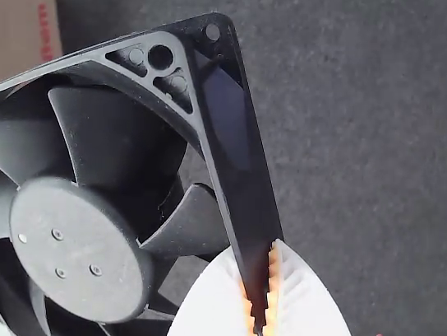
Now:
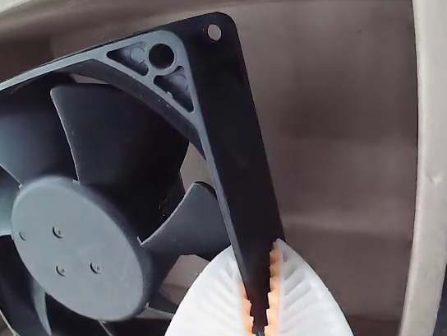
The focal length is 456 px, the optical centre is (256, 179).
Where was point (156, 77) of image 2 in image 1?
moved
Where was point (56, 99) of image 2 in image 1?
moved
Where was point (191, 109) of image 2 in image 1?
moved
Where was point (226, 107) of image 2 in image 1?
moved
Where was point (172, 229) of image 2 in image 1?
moved
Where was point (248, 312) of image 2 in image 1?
moved
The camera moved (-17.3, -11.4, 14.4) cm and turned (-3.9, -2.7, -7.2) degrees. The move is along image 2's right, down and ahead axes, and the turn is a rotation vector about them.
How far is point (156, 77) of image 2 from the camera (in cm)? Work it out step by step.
Same point in image 1: it moved, so can't triangulate
Estimated depth ≈ 10.3 cm
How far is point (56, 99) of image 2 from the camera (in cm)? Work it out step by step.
Same point in image 1: it moved, so can't triangulate
Estimated depth ≈ 11.8 cm
